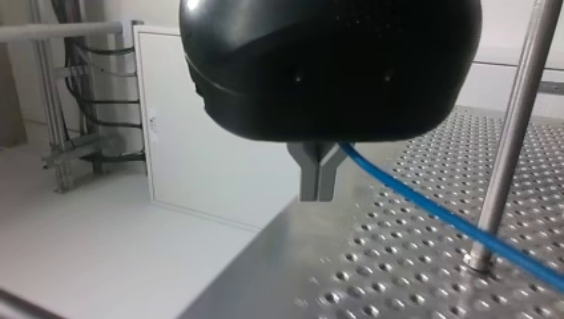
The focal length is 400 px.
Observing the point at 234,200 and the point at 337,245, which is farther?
the point at 234,200

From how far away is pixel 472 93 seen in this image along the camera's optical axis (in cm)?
105.7

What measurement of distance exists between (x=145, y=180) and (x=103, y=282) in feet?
2.382

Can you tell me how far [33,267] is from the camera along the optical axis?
50.67 inches

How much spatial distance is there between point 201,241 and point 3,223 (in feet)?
2.485

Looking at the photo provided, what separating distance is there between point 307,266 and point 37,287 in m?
1.259

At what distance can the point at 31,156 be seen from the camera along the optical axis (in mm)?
2086

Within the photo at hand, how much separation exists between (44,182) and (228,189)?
938 millimetres

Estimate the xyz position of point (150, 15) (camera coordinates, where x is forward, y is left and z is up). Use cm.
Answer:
(168.9, 56.4, 65.3)

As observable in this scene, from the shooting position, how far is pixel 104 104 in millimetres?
1834

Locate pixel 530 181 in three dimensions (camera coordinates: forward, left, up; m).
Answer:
(0.370, -0.222, -0.008)

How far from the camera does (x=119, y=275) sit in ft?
4.141

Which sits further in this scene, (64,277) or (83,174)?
(83,174)

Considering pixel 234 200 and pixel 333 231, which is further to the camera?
pixel 234 200

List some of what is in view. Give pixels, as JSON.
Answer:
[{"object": "blue cable", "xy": [426, 206]}]

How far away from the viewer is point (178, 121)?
1.473m

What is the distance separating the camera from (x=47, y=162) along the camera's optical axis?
1.651 m

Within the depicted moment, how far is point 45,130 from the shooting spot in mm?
1936
